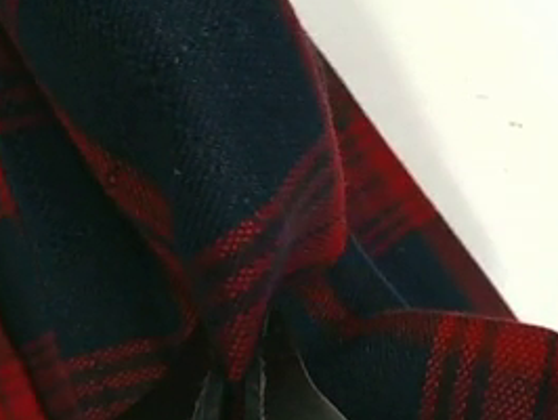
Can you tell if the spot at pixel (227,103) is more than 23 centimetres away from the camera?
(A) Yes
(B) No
(B) No

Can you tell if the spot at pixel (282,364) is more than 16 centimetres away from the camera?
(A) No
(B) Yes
(A) No

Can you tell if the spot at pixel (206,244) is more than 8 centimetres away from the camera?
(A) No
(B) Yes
(B) Yes

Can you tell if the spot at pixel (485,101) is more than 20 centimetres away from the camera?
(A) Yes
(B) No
(A) Yes

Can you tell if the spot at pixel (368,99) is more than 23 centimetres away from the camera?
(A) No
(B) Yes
(B) Yes

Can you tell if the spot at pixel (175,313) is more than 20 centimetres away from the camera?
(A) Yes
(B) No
(B) No

